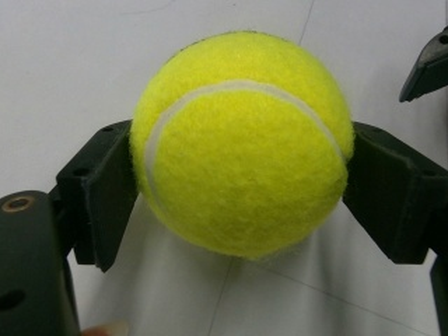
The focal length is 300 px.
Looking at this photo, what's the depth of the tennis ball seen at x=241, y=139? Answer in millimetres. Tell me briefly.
The tennis ball seen at x=241, y=139 appears at a camera distance of 64 mm.
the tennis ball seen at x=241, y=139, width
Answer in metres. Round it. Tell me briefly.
The physical width of the tennis ball seen at x=241, y=139 comes out to 0.05 m.
